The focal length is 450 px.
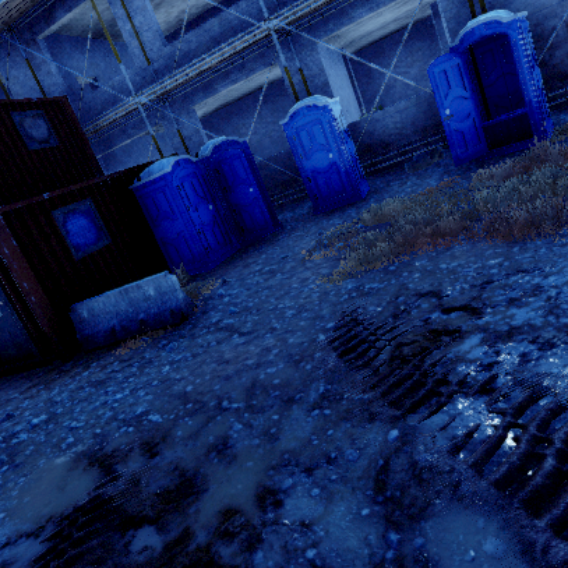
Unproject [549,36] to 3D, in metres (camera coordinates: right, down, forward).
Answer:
(5.80, -5.48, 10.34)

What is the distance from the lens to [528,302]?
12.1 feet

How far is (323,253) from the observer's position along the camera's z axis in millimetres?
6942

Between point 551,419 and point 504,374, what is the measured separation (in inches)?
18.3

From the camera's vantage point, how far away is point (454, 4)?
34.4 feet

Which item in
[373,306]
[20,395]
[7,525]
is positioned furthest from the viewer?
[20,395]

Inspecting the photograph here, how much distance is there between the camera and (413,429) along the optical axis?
2.85 meters

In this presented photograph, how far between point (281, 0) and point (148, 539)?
12.2 m

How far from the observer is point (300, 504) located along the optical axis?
274 centimetres

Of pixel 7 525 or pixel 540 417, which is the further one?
pixel 7 525

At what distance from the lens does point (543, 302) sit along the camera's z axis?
361 centimetres

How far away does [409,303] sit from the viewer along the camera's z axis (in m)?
4.41

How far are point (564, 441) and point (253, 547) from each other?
172 centimetres

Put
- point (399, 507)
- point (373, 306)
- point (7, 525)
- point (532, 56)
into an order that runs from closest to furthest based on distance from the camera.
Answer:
point (399, 507) < point (7, 525) < point (373, 306) < point (532, 56)

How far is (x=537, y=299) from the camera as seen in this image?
367 centimetres

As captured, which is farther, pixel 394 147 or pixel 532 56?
pixel 394 147

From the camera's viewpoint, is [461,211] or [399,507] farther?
[461,211]

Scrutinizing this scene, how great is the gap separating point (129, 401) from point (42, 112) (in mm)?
9389

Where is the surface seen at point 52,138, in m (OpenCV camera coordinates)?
(-5.97, -3.73, 10.80)

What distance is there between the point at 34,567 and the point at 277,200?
1148 centimetres

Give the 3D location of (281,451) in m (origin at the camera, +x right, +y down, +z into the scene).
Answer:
(-0.04, 1.19, 3.25)

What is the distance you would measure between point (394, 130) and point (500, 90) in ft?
9.90

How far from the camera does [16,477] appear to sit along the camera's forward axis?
13.2ft
